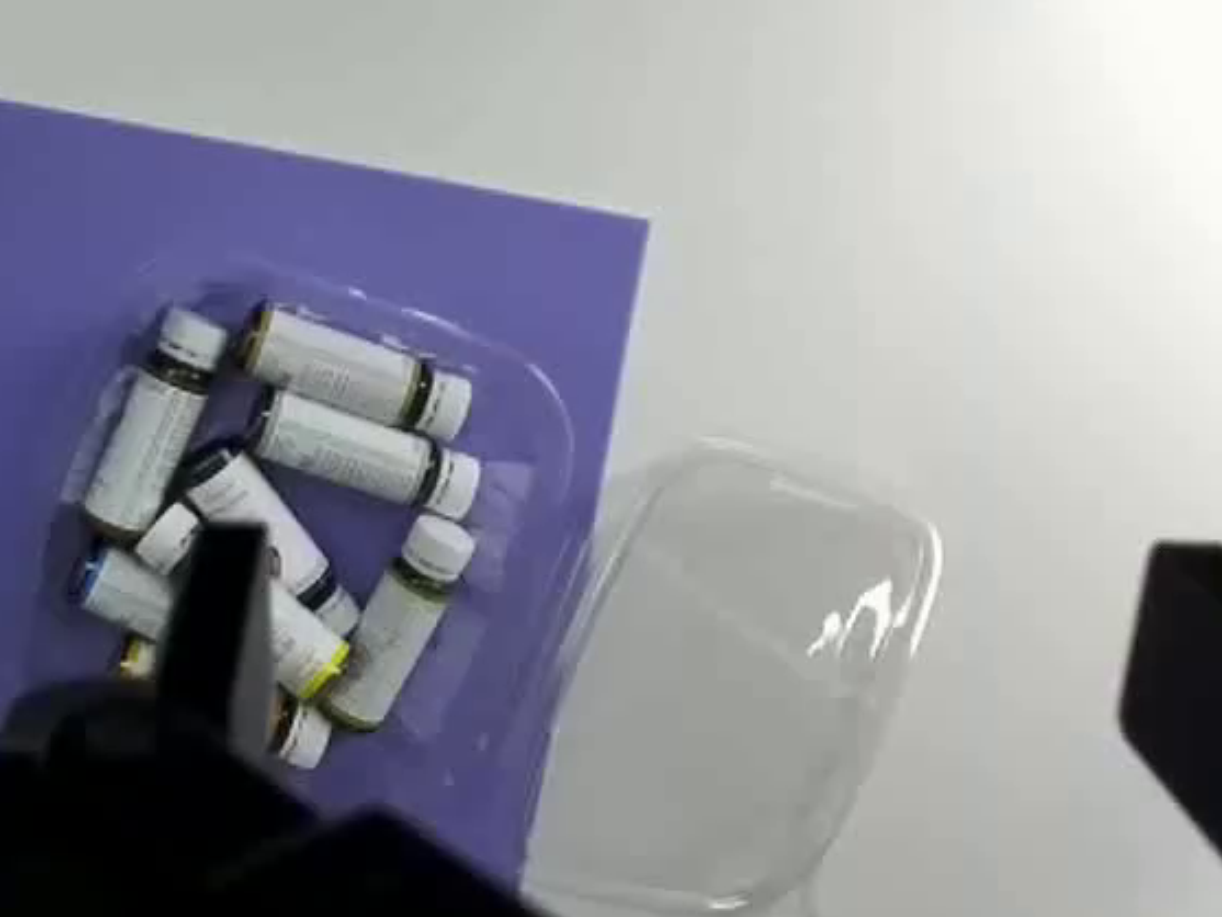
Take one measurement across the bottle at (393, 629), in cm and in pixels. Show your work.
True size ≈ 7.9 cm
Opposite edges: (340, 725), (453, 525)
Size in the image = √((453 − 340)² + (725 − 525)²) = 230 px
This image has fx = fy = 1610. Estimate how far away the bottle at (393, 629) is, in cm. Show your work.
Depth = focal length × true size / size in the image = 1610 × 7.9 / 230 = 55.3 cm
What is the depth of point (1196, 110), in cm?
57.5
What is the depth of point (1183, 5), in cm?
56.8
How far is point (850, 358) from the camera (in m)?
0.574
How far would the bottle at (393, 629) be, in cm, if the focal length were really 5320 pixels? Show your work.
Depth = focal length × true size / size in the image = 5320 × 7.9 / 230 = 182.7 cm
